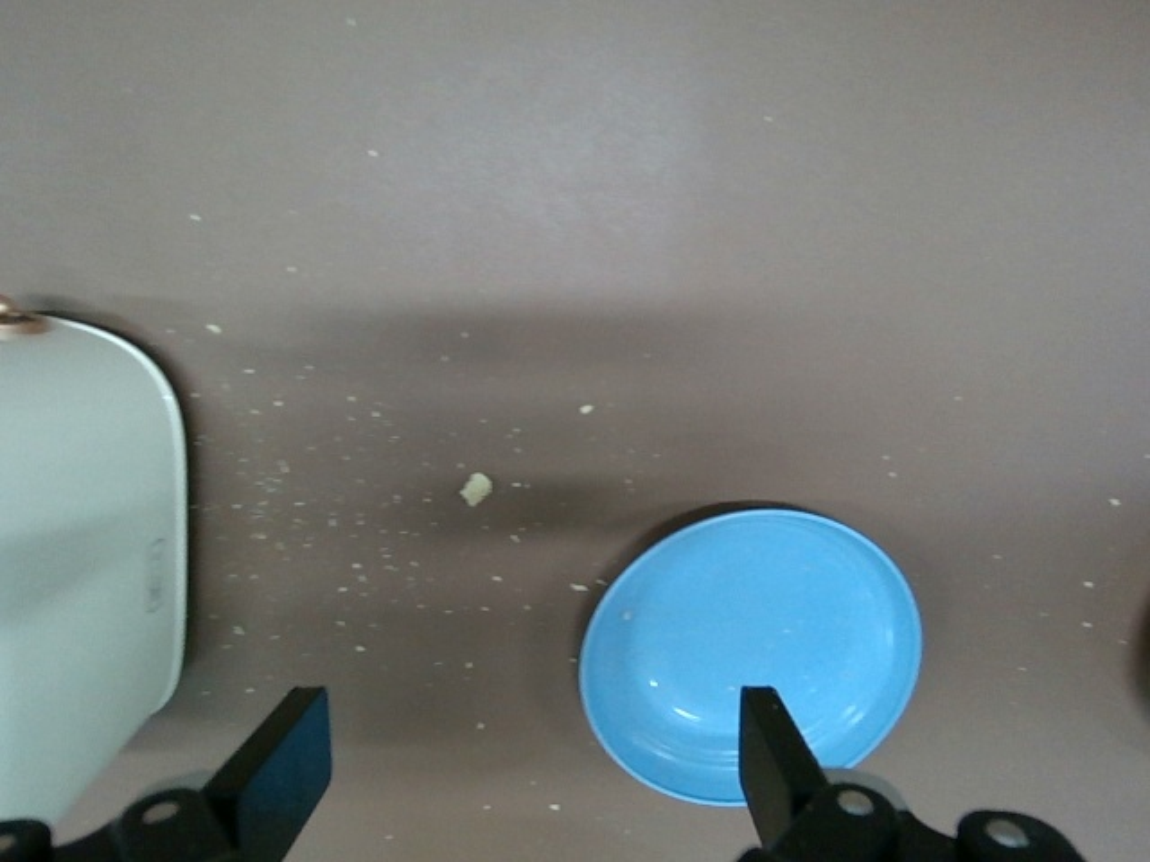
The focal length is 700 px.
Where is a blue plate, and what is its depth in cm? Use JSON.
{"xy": [784, 600], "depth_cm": 40.8}
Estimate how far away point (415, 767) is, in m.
0.437
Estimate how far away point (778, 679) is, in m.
0.425
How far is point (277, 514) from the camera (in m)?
0.384
